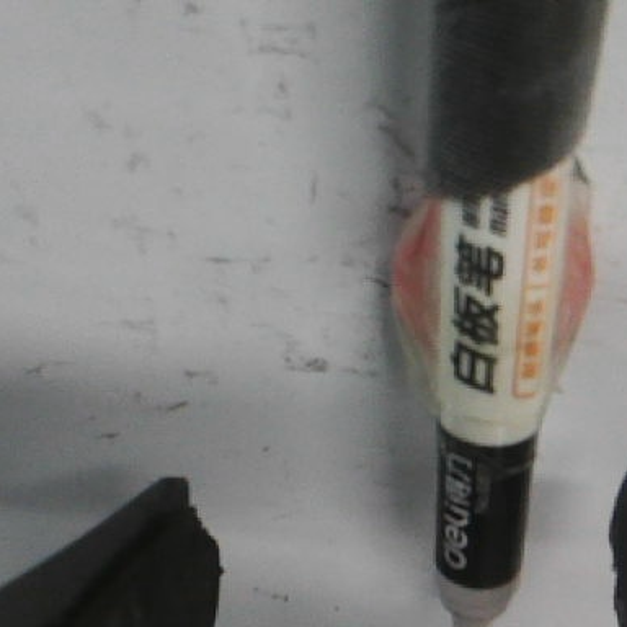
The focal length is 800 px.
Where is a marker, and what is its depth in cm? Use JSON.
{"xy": [492, 265], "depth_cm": 9.7}
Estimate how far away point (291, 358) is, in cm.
13.8
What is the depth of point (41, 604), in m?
0.080
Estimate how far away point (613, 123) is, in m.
0.115
